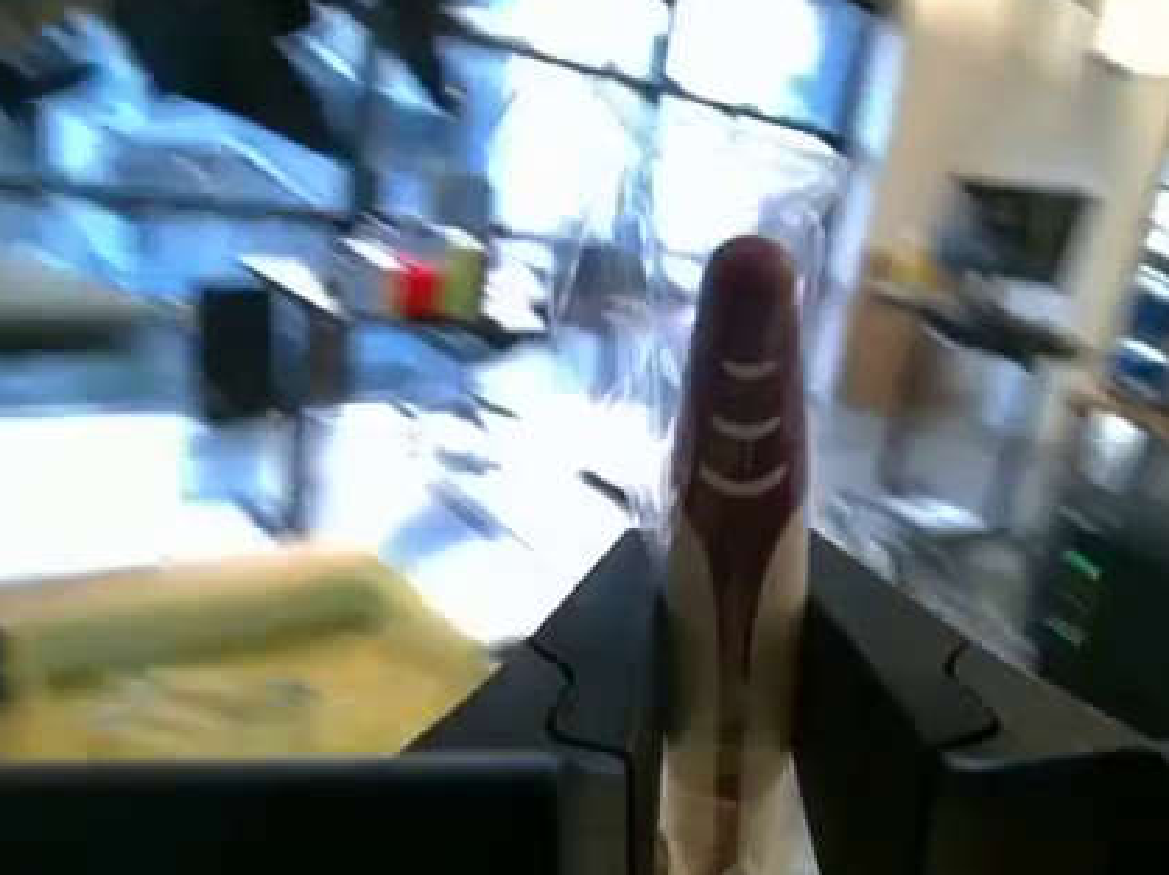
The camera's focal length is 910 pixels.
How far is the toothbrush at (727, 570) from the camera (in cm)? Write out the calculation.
Physical size ≈ 1.2 cm
Endpoints: (669, 570), (806, 572)
Apparent size = √((806 - 669)² + (572 - 570)²) = 137 px
Distance = focal length × physical size / apparent size = 910 × 1.2 / 137 = 8.0 cm
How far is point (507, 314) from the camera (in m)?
2.617
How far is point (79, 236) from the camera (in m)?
3.192
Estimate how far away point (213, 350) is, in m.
3.232
